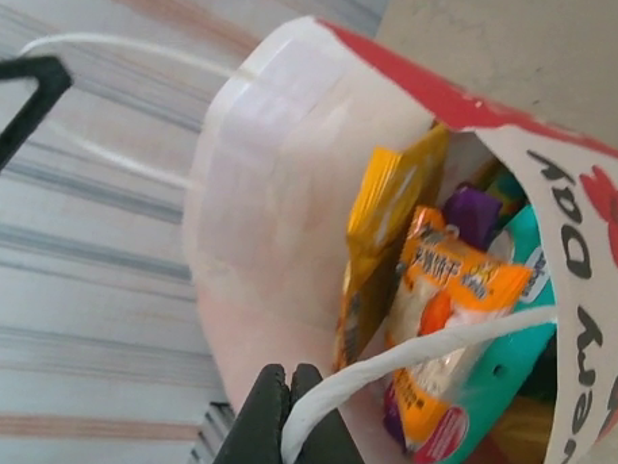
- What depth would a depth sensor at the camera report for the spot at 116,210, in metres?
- 0.619 m
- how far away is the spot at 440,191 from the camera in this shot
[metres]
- 0.299 m
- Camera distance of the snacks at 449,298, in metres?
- 0.216 m
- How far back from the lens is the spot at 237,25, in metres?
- 0.633 m
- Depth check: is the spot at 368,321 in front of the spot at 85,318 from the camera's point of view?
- yes
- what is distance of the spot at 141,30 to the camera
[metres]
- 0.577 m
